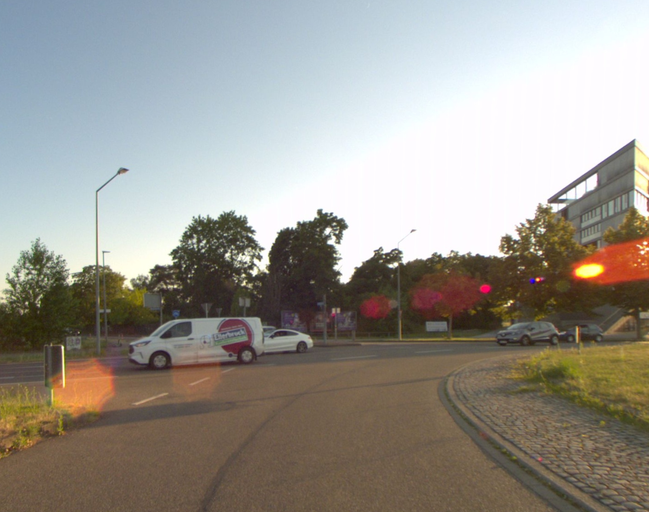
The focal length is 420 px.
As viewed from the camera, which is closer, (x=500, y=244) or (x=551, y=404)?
(x=551, y=404)

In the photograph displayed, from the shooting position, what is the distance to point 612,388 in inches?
343

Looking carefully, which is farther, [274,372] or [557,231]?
[557,231]

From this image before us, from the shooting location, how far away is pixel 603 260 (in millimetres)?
46319

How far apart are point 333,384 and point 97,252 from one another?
17898 mm

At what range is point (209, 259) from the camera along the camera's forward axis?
202 ft

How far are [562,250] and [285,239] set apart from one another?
1160 inches

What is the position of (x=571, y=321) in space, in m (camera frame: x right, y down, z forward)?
(35.76, 10.29, 68.65)

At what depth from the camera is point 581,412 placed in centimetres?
711

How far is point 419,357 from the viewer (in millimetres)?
19114

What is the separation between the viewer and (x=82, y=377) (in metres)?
12.9

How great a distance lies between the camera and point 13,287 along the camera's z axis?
24.5 metres

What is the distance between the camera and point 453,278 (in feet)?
142

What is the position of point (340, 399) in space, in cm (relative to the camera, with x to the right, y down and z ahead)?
(30, 309, 888)

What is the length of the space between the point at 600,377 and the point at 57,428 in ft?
37.0

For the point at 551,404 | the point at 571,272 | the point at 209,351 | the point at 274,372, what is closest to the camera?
the point at 551,404

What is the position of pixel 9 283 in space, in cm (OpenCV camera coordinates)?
(-2181, 167, 2580)

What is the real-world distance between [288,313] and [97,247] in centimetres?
3063

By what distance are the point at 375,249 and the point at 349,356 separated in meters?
60.5

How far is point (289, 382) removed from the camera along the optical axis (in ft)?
37.9

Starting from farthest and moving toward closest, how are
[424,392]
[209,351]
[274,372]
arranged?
[209,351] → [274,372] → [424,392]

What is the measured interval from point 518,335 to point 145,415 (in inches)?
1053

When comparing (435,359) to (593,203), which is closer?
(435,359)
